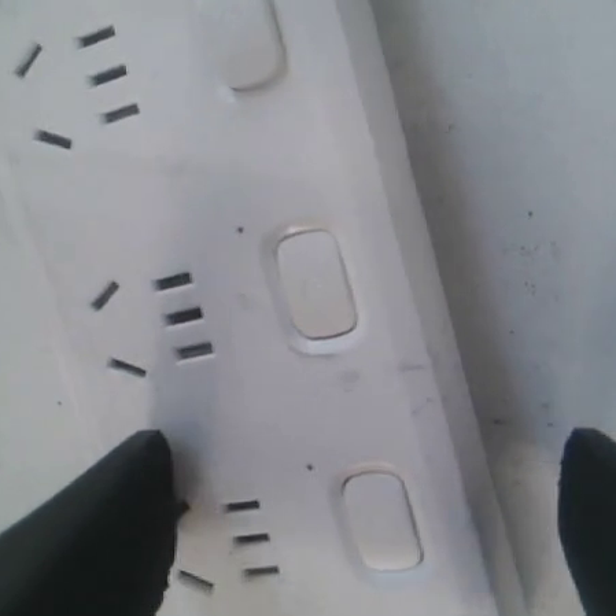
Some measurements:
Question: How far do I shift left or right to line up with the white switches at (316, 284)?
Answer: Left by 0.9 centimetres.

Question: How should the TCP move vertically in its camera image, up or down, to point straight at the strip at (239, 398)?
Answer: Up.

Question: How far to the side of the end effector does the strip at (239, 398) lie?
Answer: Left by 2.2 centimetres.

